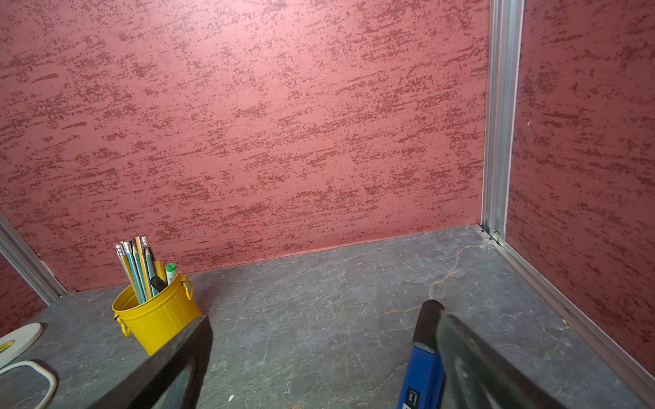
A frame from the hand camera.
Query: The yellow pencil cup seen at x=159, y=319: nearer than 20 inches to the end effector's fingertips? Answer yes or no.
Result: yes
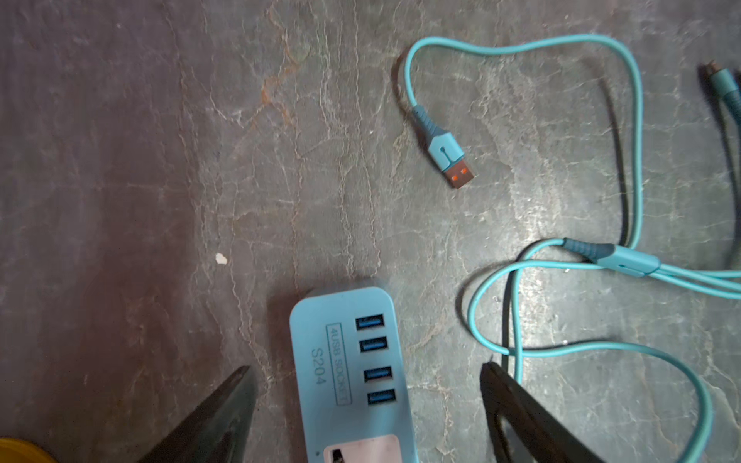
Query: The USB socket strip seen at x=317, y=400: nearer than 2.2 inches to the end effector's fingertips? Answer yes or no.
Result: yes
